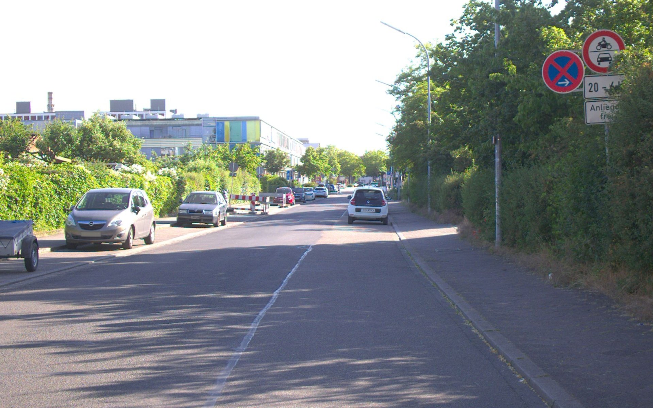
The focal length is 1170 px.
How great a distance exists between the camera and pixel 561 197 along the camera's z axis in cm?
1917

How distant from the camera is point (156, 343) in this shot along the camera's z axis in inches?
437

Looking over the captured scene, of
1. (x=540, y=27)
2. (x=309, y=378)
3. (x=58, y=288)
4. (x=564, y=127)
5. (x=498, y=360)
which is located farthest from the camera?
(x=540, y=27)

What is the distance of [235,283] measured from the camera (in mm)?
17578

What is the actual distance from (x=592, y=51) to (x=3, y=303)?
8.57 metres

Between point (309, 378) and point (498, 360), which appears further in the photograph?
point (498, 360)

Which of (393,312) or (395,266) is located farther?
(395,266)

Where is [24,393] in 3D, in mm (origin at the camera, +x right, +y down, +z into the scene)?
(-2191, 1407, 8524)

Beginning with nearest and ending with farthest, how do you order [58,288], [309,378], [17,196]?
[309,378]
[58,288]
[17,196]

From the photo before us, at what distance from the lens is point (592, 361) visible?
9.67 meters

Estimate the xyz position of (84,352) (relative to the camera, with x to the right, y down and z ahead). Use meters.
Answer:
(-2.17, 1.37, 10.57)

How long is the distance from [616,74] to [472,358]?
7.04m

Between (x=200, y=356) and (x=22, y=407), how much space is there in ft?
8.34

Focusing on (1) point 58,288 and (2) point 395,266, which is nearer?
(1) point 58,288

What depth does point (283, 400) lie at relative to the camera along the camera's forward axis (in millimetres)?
8211

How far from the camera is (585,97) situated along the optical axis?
18.8 metres

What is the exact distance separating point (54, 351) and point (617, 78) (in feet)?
28.8

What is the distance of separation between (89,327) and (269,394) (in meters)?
4.57

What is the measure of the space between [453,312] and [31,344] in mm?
4888

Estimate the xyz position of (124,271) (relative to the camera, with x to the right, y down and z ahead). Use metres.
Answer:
(-3.49, 1.25, 20.43)

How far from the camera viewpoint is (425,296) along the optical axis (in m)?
15.3

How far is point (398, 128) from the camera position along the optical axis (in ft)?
212

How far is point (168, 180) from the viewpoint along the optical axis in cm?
5334
